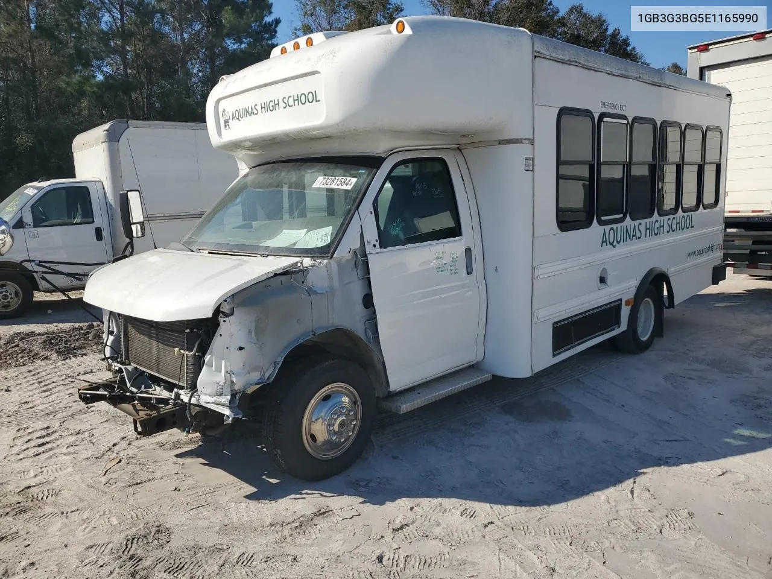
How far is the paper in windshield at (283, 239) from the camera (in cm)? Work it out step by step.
Edges: (264, 245), (307, 229)
Physical size ≈ 31.2 cm
Size in pixels = √((307 − 264)² + (245 − 229)²) = 46 px
Focal length ≈ 630 px
Depth = focal length × physical size ÷ size in pixels = 630 × 31.2 ÷ 46 = 427.3 cm
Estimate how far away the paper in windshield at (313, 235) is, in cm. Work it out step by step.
Edges: (296, 243), (332, 235)
Physical size ≈ 24.7 cm
Size in pixels = √((332 − 296)² + (243 − 235)²) = 37 px
Depth = focal length × physical size ÷ size in pixels = 630 × 24.7 ÷ 37 = 420.6 cm
